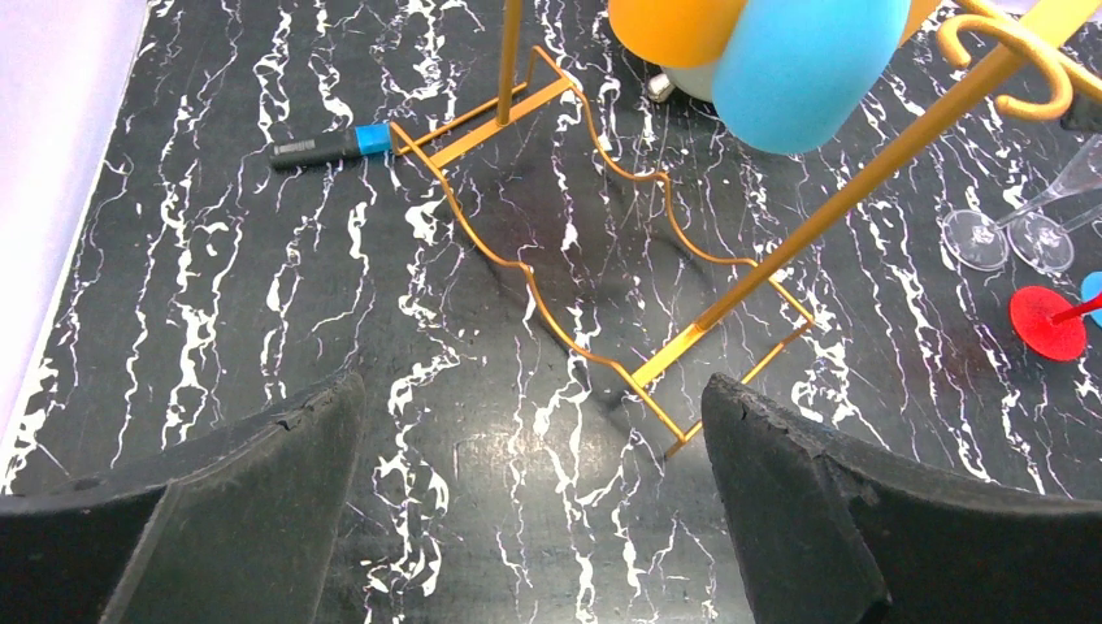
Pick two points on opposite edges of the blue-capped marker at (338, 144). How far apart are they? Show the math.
Physical span ≈ 9.9 cm
Edge pixels: (270, 156), (388, 136)
Span in pixels = √((388 - 270)² + (156 - 136)²) = 120 px
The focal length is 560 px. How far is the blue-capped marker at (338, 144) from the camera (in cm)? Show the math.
Distance from the camera = focal length · physical span / span in pixels = 560 · 9.9 / 120 = 46.2 cm
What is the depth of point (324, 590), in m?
0.36
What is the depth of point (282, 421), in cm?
10.4
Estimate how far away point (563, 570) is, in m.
0.39
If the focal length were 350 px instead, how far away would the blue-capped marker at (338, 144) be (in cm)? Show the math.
Distance from the camera = focal length · physical span / span in pixels = 350 · 9.9 / 120 = 28.9 cm
